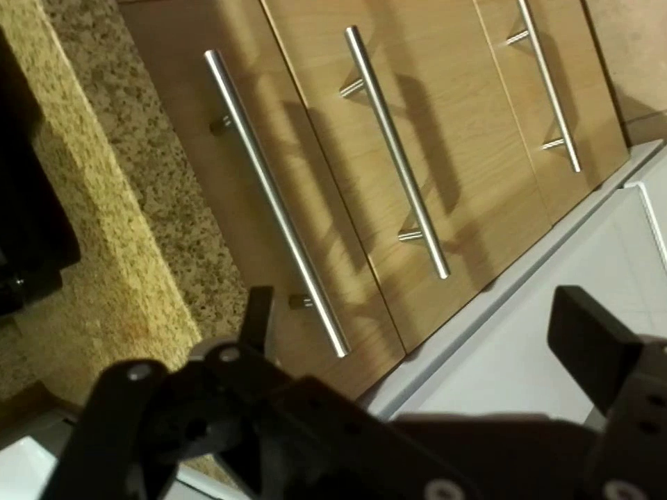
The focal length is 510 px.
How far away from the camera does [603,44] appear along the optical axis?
866mm

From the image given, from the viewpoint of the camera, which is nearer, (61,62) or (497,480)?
(497,480)

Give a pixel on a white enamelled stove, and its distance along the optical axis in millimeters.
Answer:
[511, 347], 438 millimeters

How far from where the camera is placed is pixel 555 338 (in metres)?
0.160

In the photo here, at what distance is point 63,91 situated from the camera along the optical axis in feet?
0.862

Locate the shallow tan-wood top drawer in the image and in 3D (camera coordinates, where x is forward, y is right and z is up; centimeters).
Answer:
(303, 181), at (37.1, -2.2, 5.0)

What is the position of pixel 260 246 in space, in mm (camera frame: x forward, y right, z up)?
(340, -49, 3)

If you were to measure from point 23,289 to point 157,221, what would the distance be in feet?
0.389

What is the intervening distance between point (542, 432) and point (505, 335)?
36.1 cm

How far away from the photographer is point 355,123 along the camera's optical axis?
413 millimetres

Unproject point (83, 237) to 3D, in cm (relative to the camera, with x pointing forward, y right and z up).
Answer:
(33.8, -16.8, 0.8)

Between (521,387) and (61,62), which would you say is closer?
(61,62)

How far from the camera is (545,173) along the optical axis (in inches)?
24.22

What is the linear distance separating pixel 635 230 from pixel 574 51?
266 mm

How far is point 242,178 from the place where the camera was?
0.339 m

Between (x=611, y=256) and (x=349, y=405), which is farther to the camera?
(x=611, y=256)

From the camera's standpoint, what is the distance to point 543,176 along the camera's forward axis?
0.612 meters

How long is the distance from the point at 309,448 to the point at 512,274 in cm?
47.9

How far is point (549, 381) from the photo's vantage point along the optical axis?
47.3 centimetres
